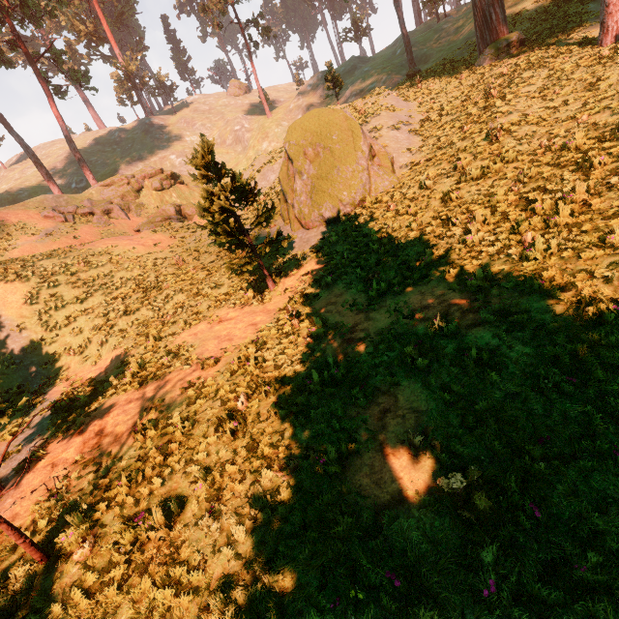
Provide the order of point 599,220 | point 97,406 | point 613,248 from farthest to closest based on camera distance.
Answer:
point 97,406 → point 599,220 → point 613,248

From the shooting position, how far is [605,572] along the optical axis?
3238 millimetres

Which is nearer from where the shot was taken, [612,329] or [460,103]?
[612,329]

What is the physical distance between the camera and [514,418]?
15.3 feet

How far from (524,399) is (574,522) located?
5.28ft

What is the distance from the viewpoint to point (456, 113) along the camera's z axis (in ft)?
55.0

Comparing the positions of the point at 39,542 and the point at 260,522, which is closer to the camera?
the point at 260,522

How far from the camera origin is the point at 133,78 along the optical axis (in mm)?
56531

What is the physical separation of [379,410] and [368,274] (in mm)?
5598

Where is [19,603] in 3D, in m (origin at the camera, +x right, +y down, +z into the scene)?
(-4.53, 4.59, 4.84)

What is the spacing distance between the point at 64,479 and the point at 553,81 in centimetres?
2351

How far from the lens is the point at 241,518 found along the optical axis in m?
5.06

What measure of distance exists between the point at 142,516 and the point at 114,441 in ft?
10.5

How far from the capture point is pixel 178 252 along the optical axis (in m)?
20.0

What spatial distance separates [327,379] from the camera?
696 centimetres

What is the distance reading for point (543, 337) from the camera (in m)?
5.38

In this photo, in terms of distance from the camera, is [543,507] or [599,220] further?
[599,220]

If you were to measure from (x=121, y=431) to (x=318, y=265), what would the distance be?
881cm

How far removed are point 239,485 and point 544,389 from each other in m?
5.35

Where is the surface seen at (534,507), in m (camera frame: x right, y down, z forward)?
(2.74, 2.41, 3.77)

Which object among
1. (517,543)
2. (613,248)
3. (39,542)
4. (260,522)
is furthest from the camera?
(613,248)

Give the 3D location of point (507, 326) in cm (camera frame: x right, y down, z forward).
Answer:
(379, 32, 593)

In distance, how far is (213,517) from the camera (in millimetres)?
5156
